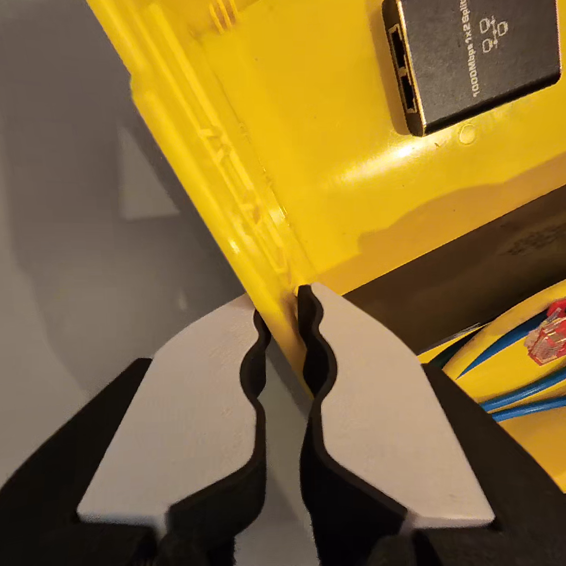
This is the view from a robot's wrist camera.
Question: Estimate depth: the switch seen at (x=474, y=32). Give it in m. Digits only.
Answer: 0.165

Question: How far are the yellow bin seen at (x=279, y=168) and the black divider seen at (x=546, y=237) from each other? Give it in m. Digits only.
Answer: 0.120

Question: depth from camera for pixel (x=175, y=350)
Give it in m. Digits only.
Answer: 0.097

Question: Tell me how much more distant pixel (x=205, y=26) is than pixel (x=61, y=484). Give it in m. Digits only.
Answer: 0.102

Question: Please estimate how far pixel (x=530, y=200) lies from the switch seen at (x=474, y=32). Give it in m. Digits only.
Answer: 0.084

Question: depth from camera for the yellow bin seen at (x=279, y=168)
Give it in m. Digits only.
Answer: 0.197

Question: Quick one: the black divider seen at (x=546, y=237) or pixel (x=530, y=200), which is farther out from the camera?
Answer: pixel (x=530, y=200)

